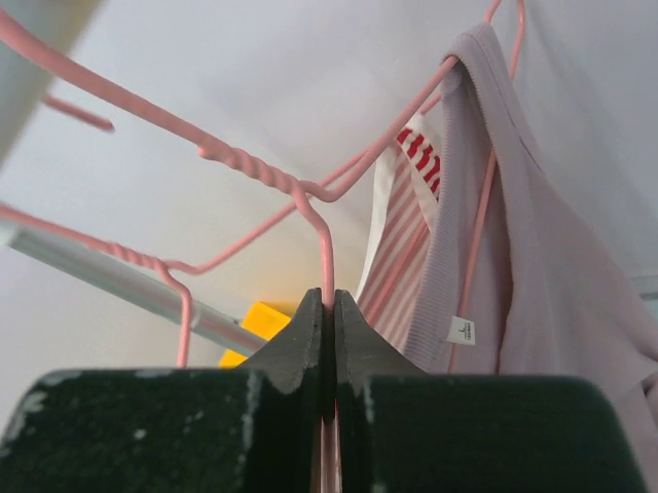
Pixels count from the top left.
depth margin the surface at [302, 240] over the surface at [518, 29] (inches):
12.7
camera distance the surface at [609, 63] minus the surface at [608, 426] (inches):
9.5
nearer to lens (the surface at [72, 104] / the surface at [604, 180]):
surface at [604, 180]
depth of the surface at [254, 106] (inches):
14.8
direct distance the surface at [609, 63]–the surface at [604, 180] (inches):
4.9
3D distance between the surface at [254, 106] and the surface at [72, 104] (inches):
8.6
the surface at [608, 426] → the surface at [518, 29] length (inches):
11.7
